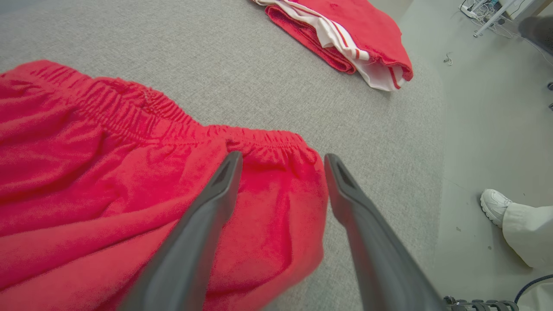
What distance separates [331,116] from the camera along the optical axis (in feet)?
0.648

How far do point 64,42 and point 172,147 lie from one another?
0.169 meters

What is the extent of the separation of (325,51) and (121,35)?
208 millimetres

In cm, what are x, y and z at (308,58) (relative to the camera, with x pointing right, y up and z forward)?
(3.6, 10.2, 23.8)

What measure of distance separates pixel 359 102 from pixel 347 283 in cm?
17.0

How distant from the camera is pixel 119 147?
9.8 cm

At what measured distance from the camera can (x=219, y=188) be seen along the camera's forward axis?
8.1 cm

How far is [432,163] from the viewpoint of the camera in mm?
225

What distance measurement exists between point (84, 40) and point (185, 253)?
218 mm

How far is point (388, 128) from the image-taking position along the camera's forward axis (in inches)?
8.62

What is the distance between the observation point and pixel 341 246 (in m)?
0.137

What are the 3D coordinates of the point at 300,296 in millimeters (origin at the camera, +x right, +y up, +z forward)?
(13, -82, 114)

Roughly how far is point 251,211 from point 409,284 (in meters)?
0.073

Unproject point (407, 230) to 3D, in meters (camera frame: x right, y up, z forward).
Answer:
(0.107, -0.067, 0.168)

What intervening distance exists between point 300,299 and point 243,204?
0.063m

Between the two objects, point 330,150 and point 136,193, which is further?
point 330,150

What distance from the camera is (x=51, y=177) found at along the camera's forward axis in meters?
0.079

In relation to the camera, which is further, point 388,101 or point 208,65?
point 388,101

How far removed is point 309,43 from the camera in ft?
0.812

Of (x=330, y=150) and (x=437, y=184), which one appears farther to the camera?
(x=437, y=184)

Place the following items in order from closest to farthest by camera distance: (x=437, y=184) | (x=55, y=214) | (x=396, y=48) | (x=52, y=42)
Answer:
(x=55, y=214)
(x=52, y=42)
(x=437, y=184)
(x=396, y=48)

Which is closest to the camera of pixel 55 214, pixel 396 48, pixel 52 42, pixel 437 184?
pixel 55 214

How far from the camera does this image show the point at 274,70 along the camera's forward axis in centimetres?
20.8
